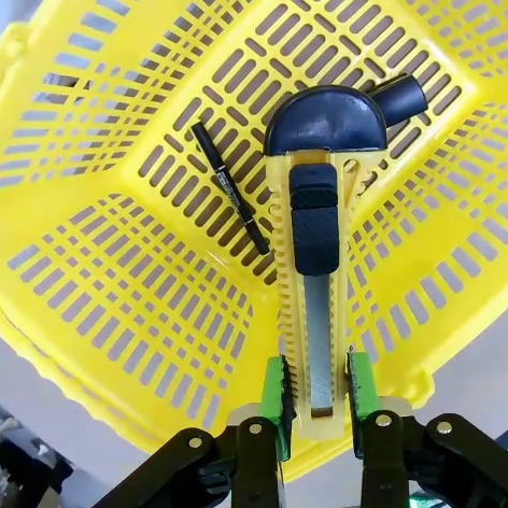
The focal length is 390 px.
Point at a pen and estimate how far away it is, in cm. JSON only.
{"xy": [229, 186], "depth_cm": 31.8}
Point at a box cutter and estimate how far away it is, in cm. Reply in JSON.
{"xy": [315, 253], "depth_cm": 11.9}
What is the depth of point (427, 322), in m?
0.19
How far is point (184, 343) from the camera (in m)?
0.26
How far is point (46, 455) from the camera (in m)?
1.78
